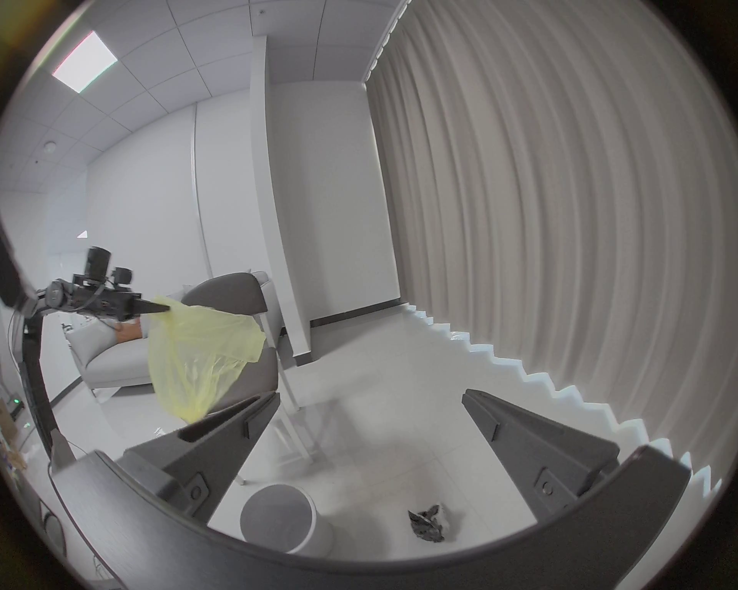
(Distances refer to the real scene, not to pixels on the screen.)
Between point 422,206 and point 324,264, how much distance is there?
3.723 ft

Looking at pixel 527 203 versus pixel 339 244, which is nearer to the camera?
pixel 527 203

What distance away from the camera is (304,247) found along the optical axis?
1.984 meters

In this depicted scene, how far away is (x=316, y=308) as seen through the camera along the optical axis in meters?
2.152

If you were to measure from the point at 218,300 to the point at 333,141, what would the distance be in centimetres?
205.2

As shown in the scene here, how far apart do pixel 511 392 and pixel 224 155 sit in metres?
3.085

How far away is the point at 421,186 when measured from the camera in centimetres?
143.6

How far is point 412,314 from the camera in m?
2.119

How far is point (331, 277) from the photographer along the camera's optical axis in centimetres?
213.5

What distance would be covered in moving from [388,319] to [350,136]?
2.107 meters

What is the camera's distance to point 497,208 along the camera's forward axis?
881 mm

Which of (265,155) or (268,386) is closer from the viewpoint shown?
(268,386)

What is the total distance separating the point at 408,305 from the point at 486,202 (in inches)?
61.79

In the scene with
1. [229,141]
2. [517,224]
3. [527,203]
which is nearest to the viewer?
[527,203]

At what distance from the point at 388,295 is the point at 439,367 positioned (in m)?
1.301

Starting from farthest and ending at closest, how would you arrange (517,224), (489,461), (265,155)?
(265,155) → (517,224) → (489,461)

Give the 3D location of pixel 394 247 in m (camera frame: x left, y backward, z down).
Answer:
(-0.302, -2.248, -0.548)

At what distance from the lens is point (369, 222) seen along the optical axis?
215.0 cm

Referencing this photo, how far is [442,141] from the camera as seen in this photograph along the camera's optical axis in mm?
1105

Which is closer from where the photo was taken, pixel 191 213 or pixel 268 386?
pixel 268 386

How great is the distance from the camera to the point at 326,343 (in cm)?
177.9

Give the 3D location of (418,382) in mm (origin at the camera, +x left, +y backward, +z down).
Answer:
(-293, -1094, 507)

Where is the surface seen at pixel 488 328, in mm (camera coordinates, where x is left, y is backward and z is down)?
(-797, -1199, 219)
